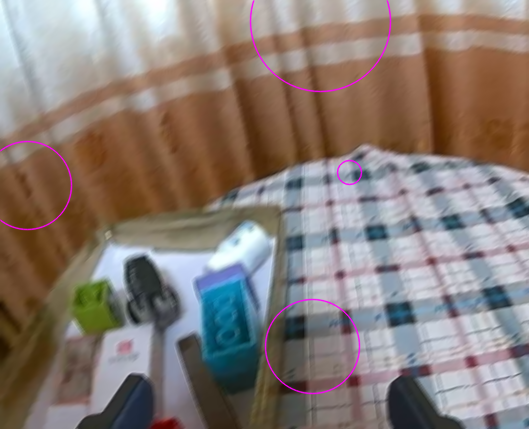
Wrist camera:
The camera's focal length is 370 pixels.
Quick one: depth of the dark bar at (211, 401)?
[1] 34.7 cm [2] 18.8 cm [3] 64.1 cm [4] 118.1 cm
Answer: 2
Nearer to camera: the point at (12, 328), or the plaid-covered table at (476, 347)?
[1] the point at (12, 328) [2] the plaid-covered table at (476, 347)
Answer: 2
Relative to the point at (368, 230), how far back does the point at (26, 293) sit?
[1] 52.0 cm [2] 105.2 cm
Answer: 1
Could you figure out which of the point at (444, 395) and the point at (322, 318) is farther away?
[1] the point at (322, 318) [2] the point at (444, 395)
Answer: 1
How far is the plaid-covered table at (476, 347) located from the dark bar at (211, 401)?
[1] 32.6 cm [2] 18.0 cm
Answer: 2
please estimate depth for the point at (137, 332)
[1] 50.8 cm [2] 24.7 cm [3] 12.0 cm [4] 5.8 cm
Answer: 2
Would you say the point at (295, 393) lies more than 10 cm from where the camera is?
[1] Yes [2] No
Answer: 1
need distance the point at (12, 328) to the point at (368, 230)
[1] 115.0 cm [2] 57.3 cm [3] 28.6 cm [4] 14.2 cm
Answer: 1
